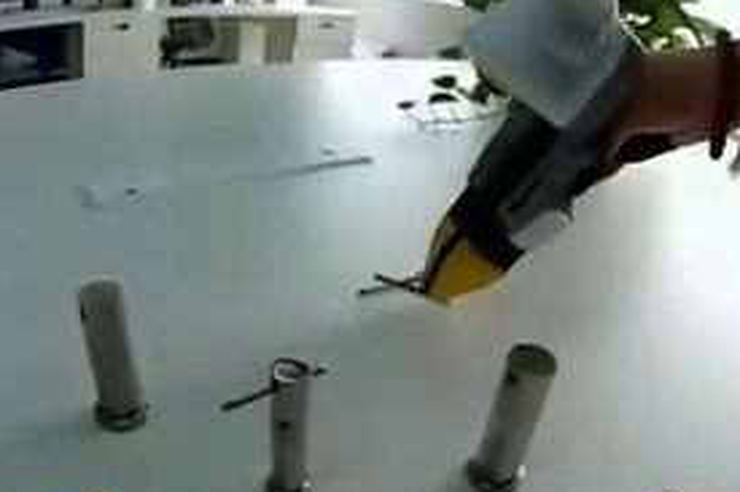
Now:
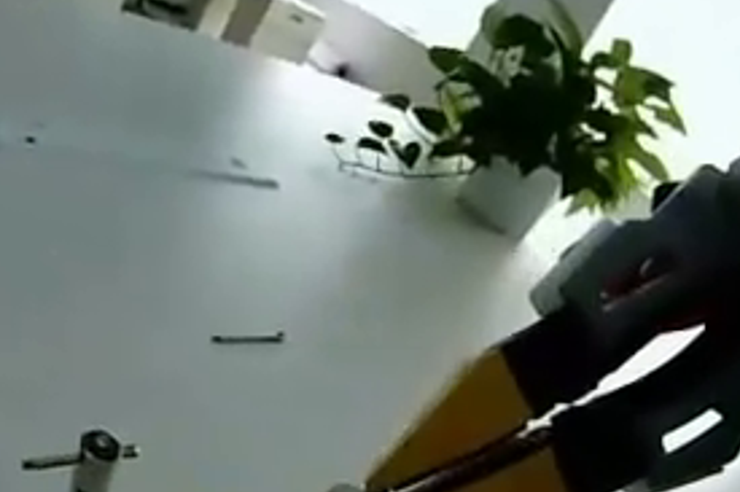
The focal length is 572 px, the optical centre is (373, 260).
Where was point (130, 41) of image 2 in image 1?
[181, 89]
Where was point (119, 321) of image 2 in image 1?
[270, 303]
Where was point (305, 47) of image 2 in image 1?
[345, 47]
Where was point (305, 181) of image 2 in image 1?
[394, 148]
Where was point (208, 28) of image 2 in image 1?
[248, 58]
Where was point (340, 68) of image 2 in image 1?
[386, 53]
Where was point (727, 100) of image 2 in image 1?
out of view
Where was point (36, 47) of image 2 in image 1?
[100, 121]
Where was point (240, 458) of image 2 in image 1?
[420, 381]
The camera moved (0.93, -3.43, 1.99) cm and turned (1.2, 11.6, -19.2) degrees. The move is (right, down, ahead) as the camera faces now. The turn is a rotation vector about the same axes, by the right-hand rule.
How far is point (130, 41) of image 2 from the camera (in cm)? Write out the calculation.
Match in image 1: (181, 89)
Lens distortion: too large to triangulate
Depth ≈ 74.4 cm
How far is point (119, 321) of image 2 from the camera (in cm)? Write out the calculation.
Match in image 1: (270, 303)
Lens distortion: too large to triangulate
Depth ≈ 29.1 cm
